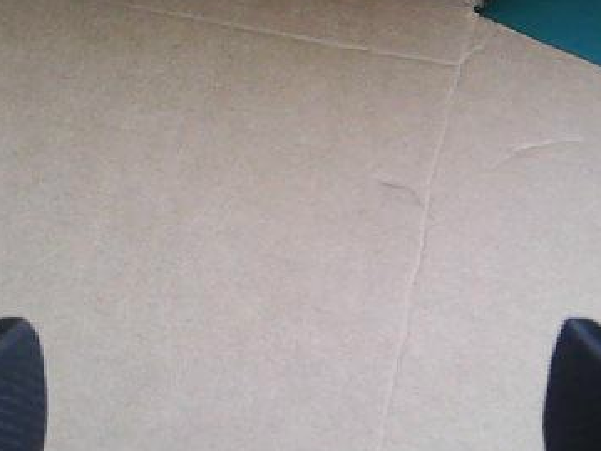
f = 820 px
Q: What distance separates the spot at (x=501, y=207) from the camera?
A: About 266 millimeters from the camera.
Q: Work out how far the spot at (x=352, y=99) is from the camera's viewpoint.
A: Somewhere near 285 millimeters.
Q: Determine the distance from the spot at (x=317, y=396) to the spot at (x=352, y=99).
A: Best guess: 103 millimeters.
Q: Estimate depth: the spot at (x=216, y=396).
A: I'd say 241 millimeters.
